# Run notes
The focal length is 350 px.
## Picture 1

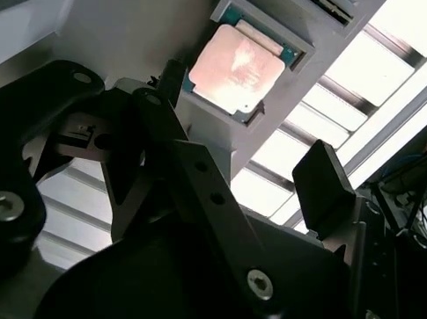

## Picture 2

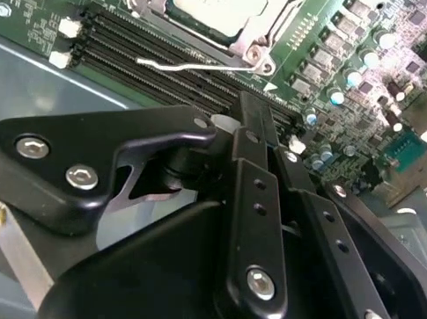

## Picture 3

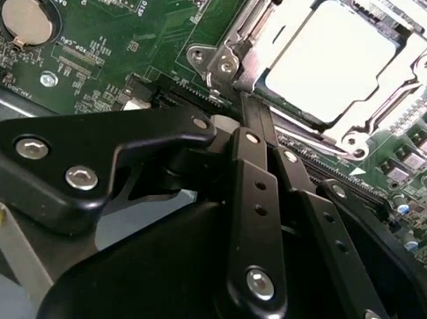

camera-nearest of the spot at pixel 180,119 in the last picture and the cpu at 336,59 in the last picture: The spot at pixel 180,119 in the last picture.
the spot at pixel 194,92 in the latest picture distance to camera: 16 cm.
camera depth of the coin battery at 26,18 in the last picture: 14 cm.
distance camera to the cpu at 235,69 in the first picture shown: 19 cm.
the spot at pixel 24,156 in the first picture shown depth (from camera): 8 cm.
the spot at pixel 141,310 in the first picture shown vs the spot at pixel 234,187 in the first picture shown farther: The spot at pixel 234,187 in the first picture shown.
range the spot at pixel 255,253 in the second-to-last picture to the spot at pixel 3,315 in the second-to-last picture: 8 cm.
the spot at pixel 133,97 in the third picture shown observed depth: 14 cm.
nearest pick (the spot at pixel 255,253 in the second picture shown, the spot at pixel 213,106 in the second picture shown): The spot at pixel 255,253 in the second picture shown.
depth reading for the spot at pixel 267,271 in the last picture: 7 cm.
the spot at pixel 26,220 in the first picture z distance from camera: 6 cm.
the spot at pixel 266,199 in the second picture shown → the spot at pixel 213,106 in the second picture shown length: 14 cm.
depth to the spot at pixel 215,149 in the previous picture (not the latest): 11 cm.
